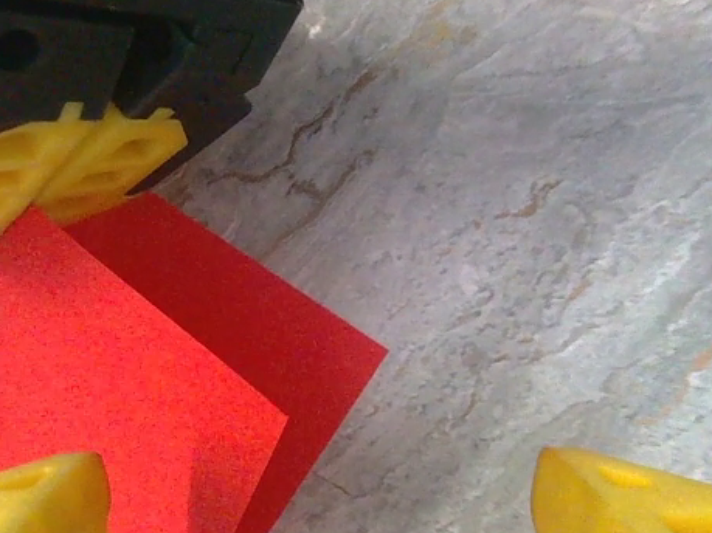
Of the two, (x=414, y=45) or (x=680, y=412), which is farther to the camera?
(x=414, y=45)

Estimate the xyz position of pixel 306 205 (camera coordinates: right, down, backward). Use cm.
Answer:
(-1.2, -1.5, -15.0)

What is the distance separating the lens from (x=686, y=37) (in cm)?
14.3

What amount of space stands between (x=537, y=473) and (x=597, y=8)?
0.111 metres

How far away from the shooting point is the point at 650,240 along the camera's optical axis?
136 millimetres

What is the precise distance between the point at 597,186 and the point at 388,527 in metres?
0.088

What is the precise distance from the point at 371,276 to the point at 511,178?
3.9cm

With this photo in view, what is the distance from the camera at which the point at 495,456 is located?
13.3 centimetres

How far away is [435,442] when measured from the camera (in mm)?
135

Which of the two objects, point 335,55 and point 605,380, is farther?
point 335,55

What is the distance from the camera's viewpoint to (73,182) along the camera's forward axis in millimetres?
106

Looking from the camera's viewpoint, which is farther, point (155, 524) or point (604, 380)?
point (604, 380)

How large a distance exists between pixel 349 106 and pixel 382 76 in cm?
1.1

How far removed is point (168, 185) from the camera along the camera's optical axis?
0.157m

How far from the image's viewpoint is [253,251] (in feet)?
0.491

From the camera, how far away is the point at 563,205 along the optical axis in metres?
0.141

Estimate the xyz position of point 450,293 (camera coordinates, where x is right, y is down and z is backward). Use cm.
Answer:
(2.1, 0.6, -14.1)

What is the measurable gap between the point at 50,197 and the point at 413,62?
0.092 m

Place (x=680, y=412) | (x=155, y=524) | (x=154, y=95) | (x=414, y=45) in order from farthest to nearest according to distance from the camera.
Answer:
(x=414, y=45)
(x=680, y=412)
(x=155, y=524)
(x=154, y=95)

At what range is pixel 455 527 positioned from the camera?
0.131m

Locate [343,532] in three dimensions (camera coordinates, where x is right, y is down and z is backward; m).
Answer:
(-0.003, 0.058, -0.134)

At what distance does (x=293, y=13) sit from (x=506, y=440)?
9.6 centimetres

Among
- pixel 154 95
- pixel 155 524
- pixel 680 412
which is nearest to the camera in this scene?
pixel 154 95
